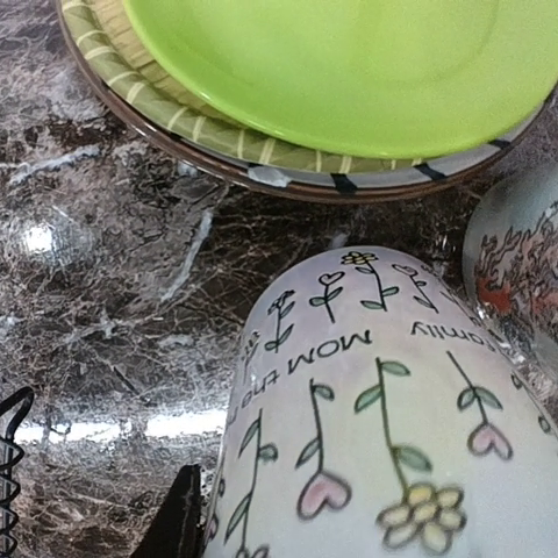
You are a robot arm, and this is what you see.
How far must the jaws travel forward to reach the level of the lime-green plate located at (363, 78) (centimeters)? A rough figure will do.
5 cm

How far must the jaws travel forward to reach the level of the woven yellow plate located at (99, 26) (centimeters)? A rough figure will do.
7 cm

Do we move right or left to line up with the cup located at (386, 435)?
right

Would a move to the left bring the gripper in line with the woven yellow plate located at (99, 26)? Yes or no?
yes

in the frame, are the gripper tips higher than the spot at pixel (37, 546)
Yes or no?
yes

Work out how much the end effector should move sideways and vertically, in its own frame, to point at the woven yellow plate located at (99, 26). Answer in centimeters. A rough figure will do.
left: 4 cm; up: 11 cm

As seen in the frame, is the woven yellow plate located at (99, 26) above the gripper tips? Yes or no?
yes

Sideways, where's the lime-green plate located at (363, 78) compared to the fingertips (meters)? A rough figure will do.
right: 0.04 m

